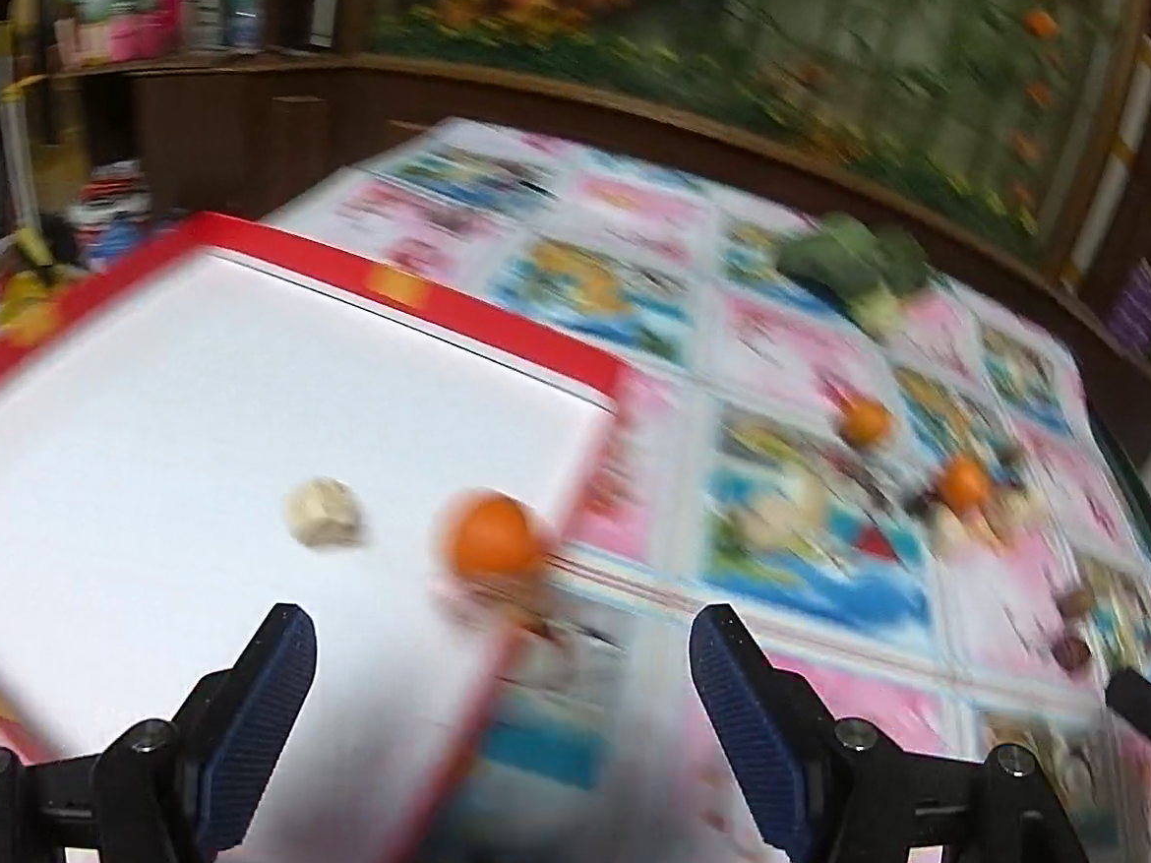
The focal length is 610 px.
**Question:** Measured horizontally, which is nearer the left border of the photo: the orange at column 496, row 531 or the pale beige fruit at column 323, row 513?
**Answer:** the pale beige fruit

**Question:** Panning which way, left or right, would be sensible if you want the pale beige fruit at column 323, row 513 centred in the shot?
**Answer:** left

